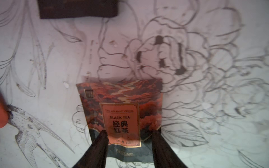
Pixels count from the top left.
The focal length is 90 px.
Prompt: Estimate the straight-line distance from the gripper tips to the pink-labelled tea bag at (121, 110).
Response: It's 30 millimetres.

